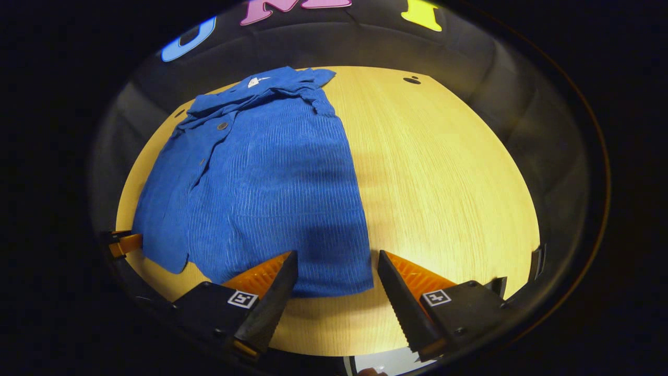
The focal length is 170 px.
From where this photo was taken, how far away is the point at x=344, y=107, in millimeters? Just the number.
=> 260
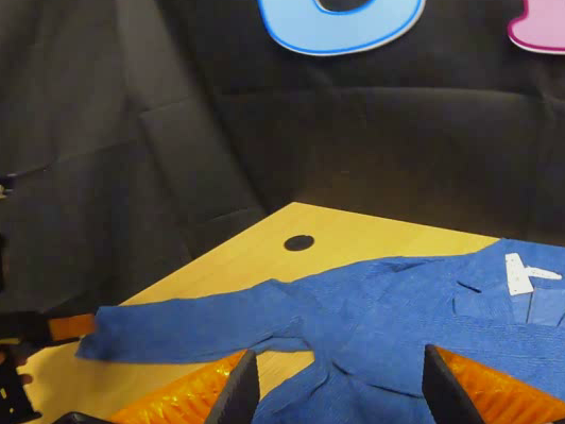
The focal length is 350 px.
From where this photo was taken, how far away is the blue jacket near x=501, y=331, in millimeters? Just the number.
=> 289
